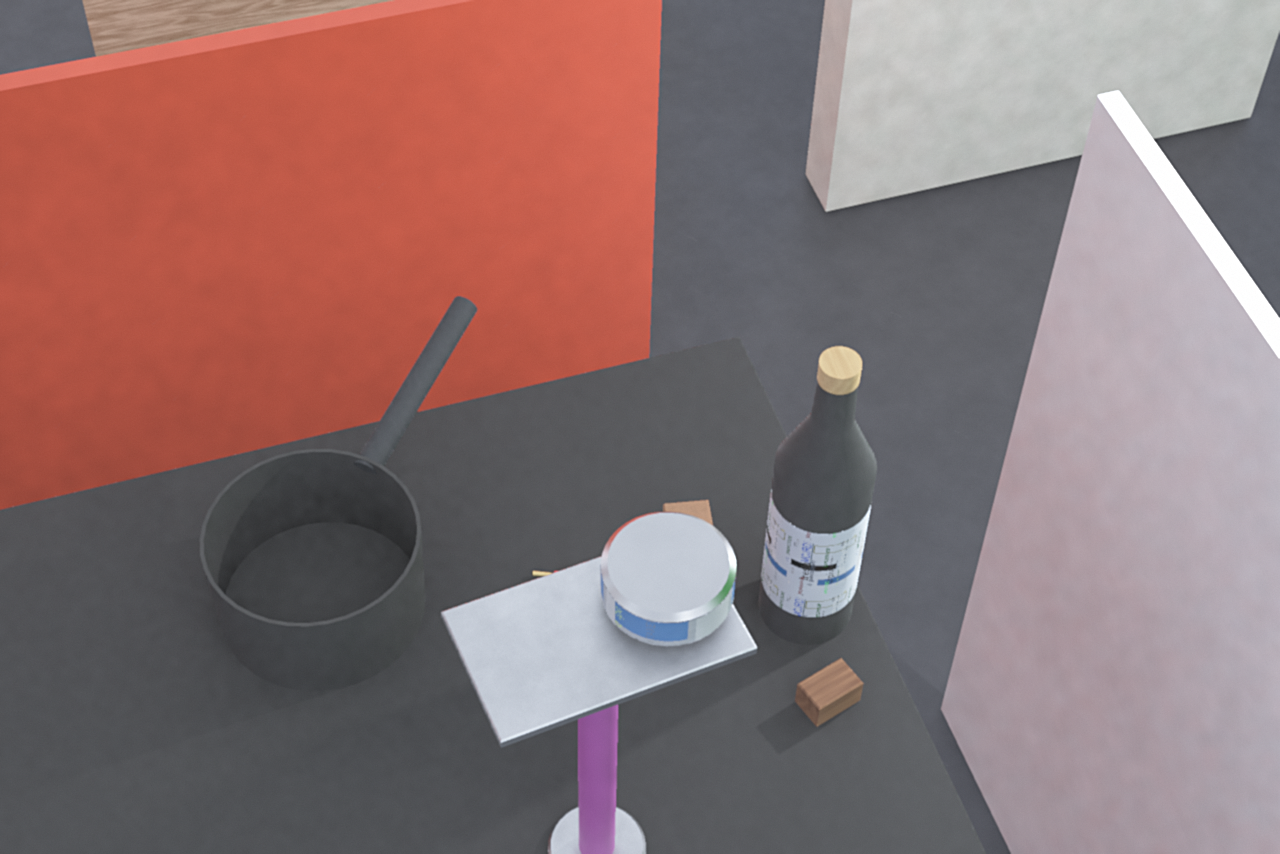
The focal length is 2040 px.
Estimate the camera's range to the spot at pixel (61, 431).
The spot at pixel (61, 431) sits about 205 centimetres away.
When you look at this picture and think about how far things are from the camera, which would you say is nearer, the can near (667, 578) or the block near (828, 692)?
The can, it seems.
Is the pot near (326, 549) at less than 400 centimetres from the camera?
Yes.
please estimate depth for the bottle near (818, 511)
The bottle near (818, 511) sits about 150 centimetres away.
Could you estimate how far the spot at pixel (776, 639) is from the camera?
Roughly 163 centimetres from the viewpoint.
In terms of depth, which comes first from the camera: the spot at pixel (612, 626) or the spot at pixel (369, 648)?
The spot at pixel (612, 626) is closer to the camera.
